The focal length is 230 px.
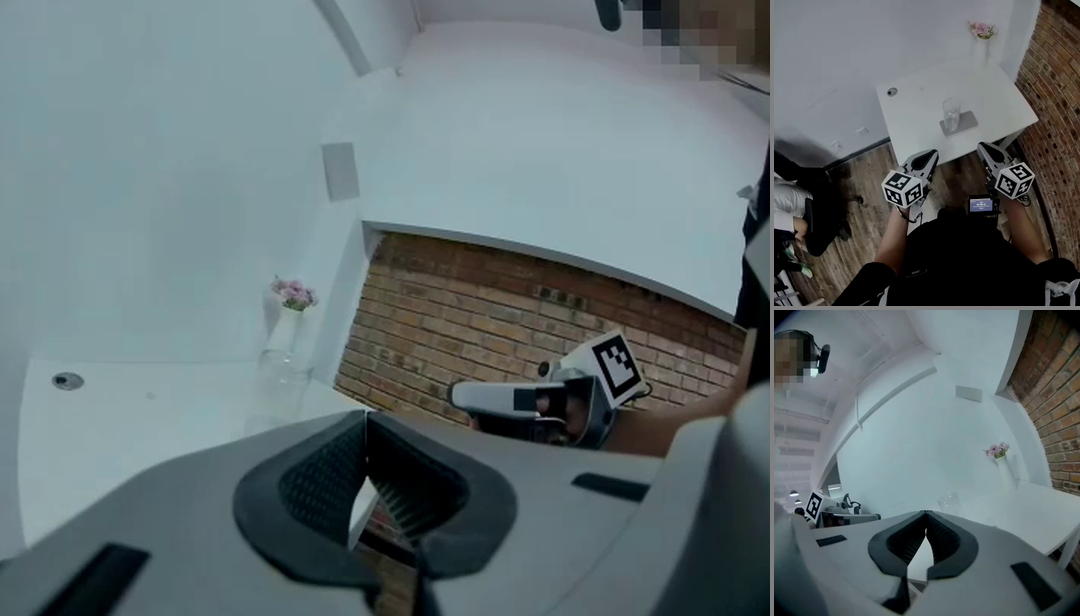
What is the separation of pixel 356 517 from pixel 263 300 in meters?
0.69

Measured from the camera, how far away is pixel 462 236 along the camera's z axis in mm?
800

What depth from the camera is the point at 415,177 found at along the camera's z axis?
2.762 feet

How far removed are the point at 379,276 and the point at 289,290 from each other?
0.43 m

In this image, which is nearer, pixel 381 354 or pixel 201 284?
pixel 201 284

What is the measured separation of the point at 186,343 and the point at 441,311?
0.86 meters

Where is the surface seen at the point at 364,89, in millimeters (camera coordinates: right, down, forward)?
(-71, -934, 765)

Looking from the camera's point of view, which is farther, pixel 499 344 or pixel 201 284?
pixel 499 344

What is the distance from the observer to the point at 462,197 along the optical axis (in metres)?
0.78

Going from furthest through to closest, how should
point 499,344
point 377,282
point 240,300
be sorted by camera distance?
1. point 377,282
2. point 499,344
3. point 240,300

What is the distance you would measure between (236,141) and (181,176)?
187 millimetres

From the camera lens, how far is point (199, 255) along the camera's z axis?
1.619 feet

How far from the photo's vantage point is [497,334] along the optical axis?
32.29 inches

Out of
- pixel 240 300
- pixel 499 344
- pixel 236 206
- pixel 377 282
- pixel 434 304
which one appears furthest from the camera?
pixel 377 282

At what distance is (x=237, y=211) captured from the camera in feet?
1.84

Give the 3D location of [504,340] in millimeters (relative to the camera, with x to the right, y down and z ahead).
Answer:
(438, 121, 809)

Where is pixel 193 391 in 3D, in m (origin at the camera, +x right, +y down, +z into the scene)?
(-0.438, 0.196, 0.415)

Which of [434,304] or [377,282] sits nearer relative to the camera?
[434,304]

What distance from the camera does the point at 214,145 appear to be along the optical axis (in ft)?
1.40

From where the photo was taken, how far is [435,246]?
3.091 feet

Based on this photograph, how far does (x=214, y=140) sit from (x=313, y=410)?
76.7 centimetres

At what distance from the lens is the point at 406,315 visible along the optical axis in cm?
93.9

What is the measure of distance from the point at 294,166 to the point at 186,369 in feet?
2.40
